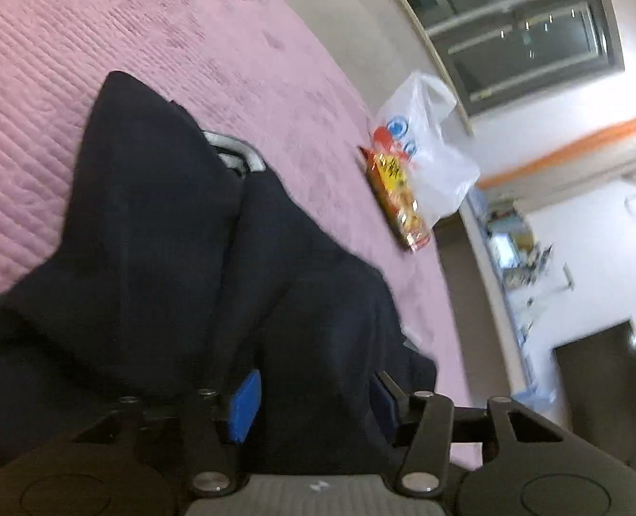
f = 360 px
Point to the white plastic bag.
column 425, row 143
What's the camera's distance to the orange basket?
I can't tell, because I don't see any orange basket.
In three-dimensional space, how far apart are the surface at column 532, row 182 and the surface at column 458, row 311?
3.5 ft
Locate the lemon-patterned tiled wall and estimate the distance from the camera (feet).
I don't see a lemon-patterned tiled wall.
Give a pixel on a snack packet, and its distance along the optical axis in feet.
column 397, row 201, 2.5 ft
